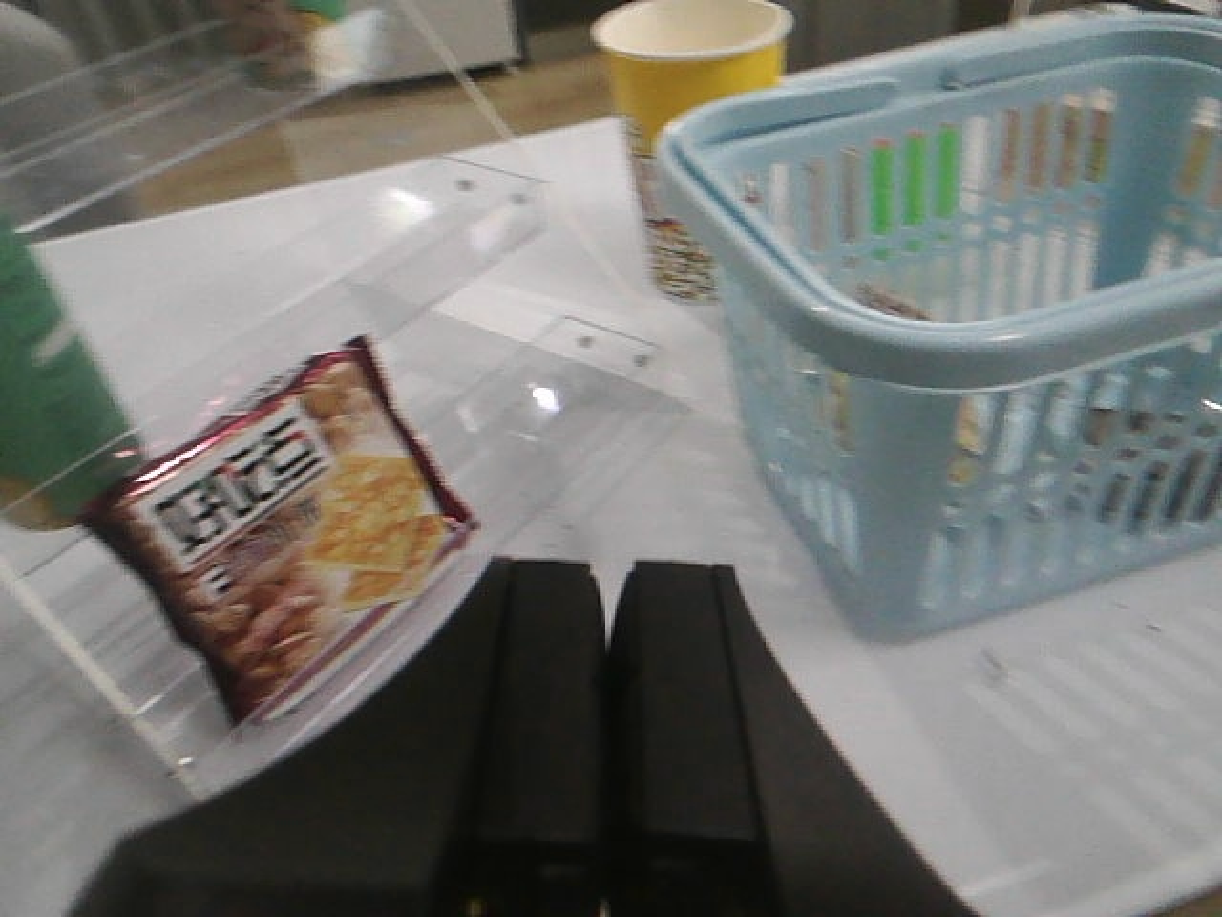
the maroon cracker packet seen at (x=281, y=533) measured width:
133 millimeters
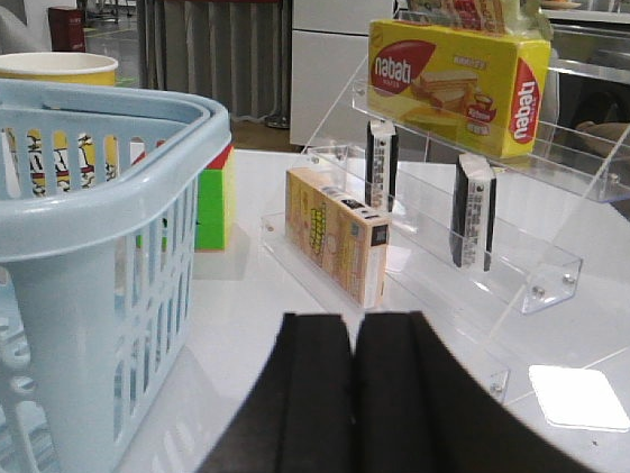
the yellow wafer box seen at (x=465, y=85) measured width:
92 millimeters
